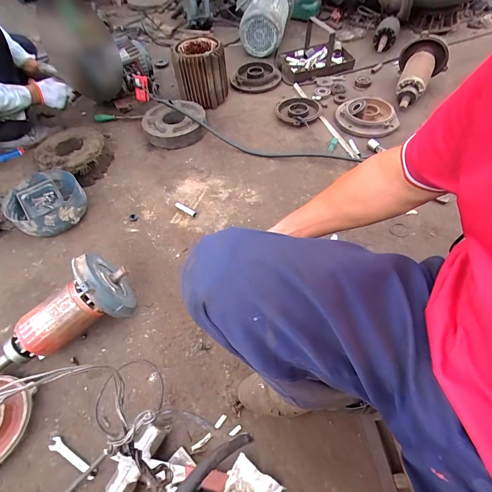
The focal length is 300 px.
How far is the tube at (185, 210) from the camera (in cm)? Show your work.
Opposite edges: (174, 203), (196, 215)
Real size: about 8.0 cm
Size in pixels = sqrt((196 - 174)^2 + (215 - 203)^2) = 25 px
Depth = focal length * real size / size in pixels = 300 * 8.0 / 25 = 96.0 cm
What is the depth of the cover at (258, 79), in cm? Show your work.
Opposite edges: (230, 80), (281, 76)
Real size: about 23.0 cm
Size in pixels = sqrt((281 - 230)^2 + (80 - 76)^2) = 51 px
Depth = focal length * real size / size in pixels = 300 * 23.0 / 51 = 135.3 cm
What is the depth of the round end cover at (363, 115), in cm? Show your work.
Opposite edges: (335, 119), (397, 115)
Real size: about 23.3 cm
Size in pixels = sqrt((397 - 335)^2 + (119 - 115)^2) = 62 px
Depth = focal length * real size / size in pixels = 300 * 23.3 / 62 = 112.7 cm
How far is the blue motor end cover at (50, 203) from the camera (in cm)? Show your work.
Opposite edges: (14, 226), (79, 182)
Real size: about 25.5 cm
Size in pixels = sqrt((79 - 14)^2 + (226 - 182)^2) = 78 px
Depth = focal length * real size / size in pixels = 300 * 25.5 / 78 = 98.1 cm
